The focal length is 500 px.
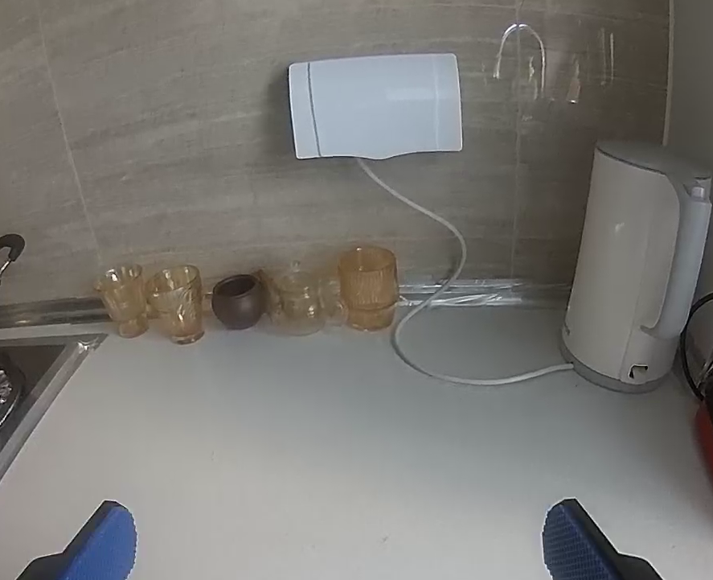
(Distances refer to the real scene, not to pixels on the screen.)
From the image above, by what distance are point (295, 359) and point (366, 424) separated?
0.14 m

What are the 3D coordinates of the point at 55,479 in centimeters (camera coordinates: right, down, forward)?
(-32.8, 19.4, 43.7)

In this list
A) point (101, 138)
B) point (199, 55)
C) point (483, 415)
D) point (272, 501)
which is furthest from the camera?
point (101, 138)

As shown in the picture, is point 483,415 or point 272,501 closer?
point 272,501

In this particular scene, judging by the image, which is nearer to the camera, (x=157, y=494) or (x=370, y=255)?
(x=157, y=494)

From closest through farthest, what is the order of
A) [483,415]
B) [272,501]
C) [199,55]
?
[272,501], [483,415], [199,55]

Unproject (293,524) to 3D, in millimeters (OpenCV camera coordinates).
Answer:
(-53, 197, 383)

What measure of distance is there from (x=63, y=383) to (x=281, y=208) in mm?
382

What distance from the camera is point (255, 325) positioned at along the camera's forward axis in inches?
26.25

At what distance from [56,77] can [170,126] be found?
193mm

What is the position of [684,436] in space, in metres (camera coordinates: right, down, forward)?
(0.350, 0.139, 0.425)

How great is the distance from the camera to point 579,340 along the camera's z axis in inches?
20.58

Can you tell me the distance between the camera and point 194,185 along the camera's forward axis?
627mm

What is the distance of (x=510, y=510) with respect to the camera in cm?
37.9

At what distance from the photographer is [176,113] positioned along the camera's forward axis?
1.898 feet

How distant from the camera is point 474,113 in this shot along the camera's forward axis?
0.56 m

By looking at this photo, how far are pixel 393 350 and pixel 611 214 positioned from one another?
0.30 m

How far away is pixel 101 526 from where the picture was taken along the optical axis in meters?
0.09

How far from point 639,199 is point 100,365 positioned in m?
0.68

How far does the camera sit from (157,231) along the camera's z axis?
66.2cm

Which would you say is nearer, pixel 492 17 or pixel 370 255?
pixel 492 17

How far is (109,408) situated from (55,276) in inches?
12.24

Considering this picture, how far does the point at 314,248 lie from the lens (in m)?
0.66
